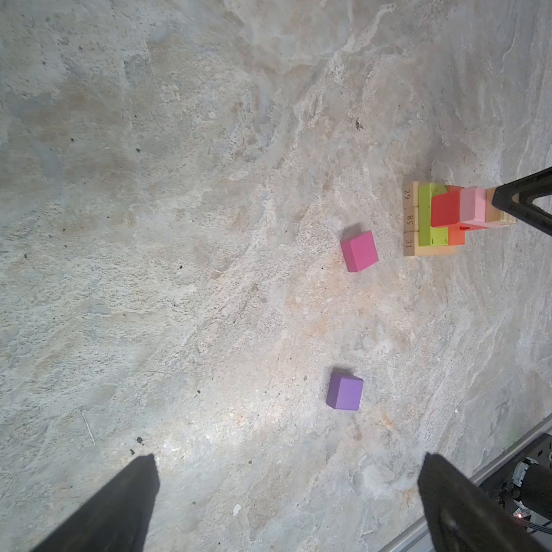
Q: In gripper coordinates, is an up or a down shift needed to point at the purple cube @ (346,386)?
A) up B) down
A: B
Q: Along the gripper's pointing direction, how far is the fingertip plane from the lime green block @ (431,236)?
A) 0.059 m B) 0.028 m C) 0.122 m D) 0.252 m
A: D
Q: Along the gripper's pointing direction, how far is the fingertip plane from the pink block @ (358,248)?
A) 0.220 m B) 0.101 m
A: A
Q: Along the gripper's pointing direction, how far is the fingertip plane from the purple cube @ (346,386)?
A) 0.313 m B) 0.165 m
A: B
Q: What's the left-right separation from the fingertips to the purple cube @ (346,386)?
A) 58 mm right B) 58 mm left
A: A
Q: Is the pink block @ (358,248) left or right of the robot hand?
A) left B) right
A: B
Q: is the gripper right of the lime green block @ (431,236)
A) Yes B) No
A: B
